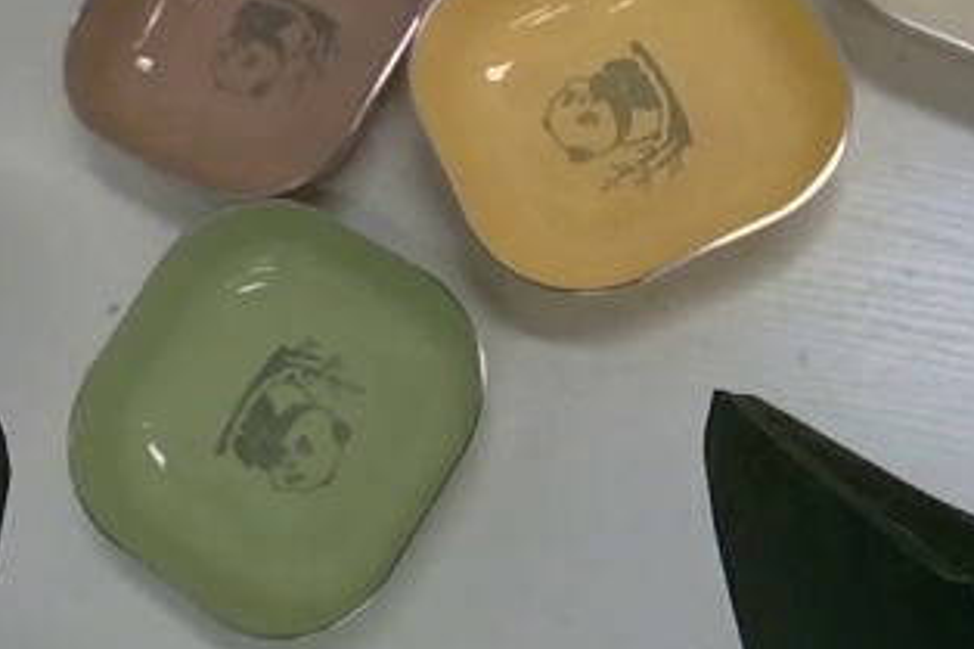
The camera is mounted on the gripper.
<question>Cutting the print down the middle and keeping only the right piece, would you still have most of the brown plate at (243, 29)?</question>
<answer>no</answer>
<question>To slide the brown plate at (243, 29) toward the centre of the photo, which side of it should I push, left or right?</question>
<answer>left</answer>
